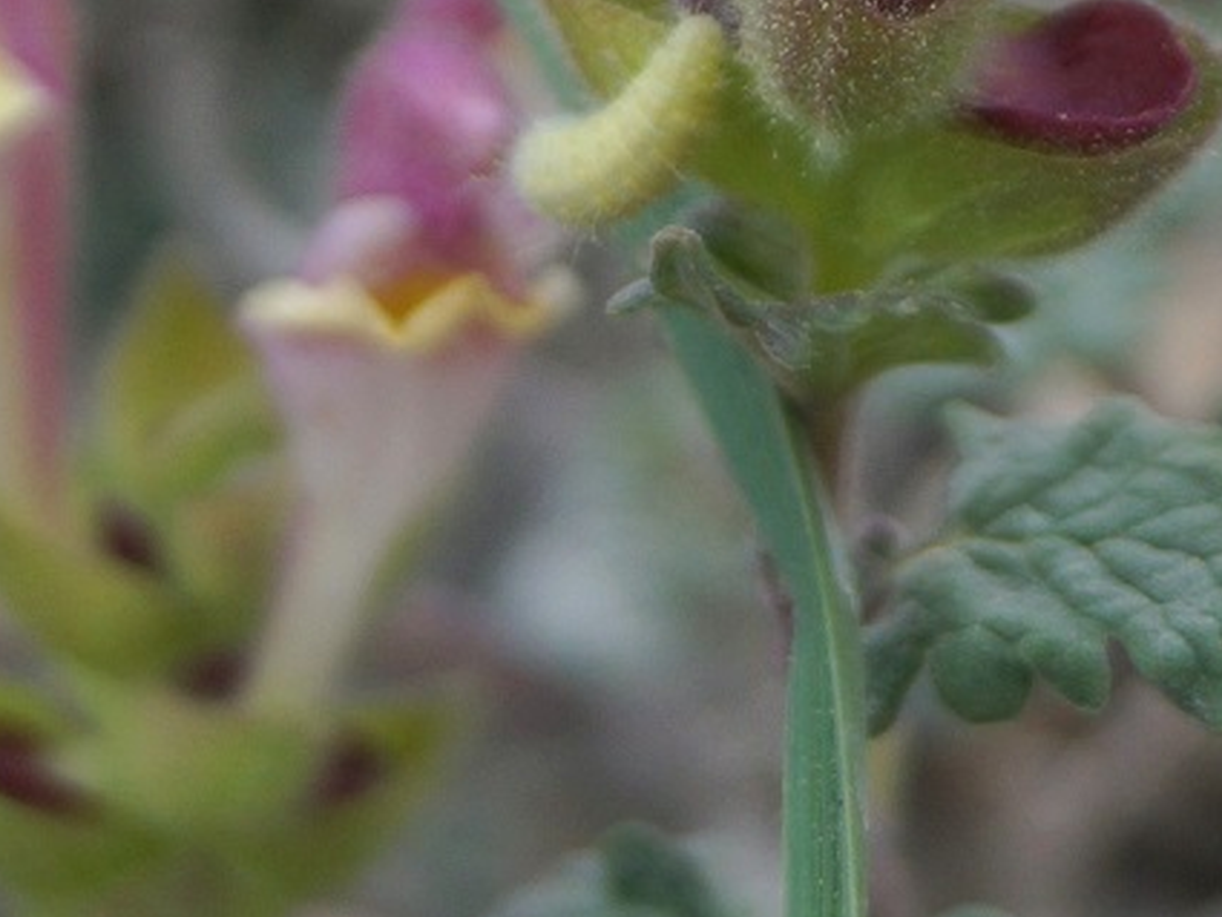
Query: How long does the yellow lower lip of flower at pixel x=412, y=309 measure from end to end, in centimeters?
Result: Somewhere around 1.0 cm.
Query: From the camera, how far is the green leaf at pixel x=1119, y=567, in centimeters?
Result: About 15.4 cm.
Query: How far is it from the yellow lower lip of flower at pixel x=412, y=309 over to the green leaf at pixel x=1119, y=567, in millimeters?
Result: It's about 28 mm.
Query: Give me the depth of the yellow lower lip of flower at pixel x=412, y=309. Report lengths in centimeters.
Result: 17.4 cm or so.
